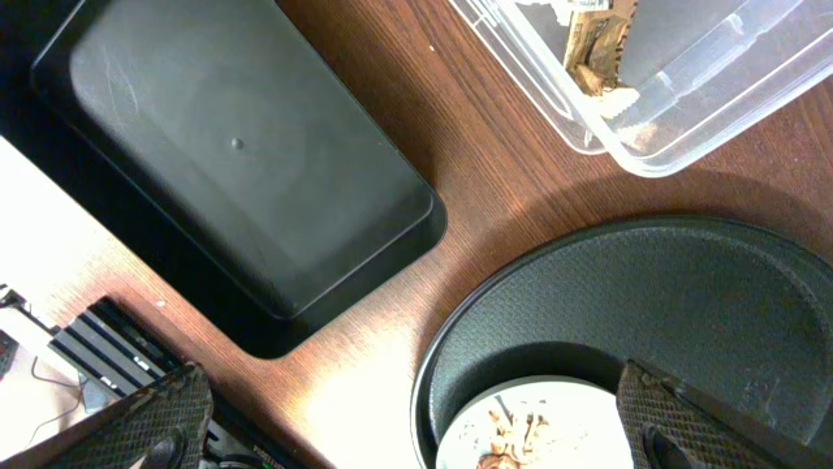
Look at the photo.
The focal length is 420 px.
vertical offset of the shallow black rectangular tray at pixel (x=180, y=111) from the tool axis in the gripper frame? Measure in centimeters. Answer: The TCP, moving up or down in the gripper frame to center on the shallow black rectangular tray at pixel (x=180, y=111), needs to go 2.1 cm up.
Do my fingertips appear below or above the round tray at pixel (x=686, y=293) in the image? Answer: In the image, the fingertips are below the round tray at pixel (x=686, y=293).
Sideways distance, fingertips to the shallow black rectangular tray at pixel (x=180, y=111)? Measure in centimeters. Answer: For the shallow black rectangular tray at pixel (x=180, y=111): 16.3 cm to the left.
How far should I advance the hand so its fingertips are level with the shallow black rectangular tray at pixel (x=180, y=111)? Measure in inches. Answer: The shallow black rectangular tray at pixel (x=180, y=111) is 9.0 in ahead.
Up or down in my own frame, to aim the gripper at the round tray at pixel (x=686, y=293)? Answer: For pointing at the round tray at pixel (x=686, y=293), the required vertical shift in the gripper frame is down.
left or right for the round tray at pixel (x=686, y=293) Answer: For the round tray at pixel (x=686, y=293), it's right.
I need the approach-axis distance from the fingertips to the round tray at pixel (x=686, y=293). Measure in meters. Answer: 0.198 m from the fingertips.
